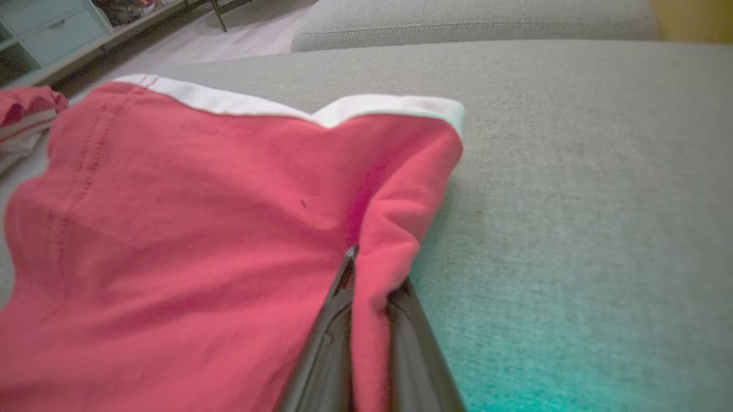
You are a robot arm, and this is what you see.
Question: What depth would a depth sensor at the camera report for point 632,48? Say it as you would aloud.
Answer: two hundred five millimetres

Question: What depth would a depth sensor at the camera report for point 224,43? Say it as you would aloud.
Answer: one thousand five hundred twenty-eight millimetres

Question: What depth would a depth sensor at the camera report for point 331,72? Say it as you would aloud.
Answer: two hundred fifty-five millimetres

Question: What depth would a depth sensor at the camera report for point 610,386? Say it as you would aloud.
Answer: seventy-nine millimetres

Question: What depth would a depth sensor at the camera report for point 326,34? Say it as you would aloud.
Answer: four hundred forty-eight millimetres

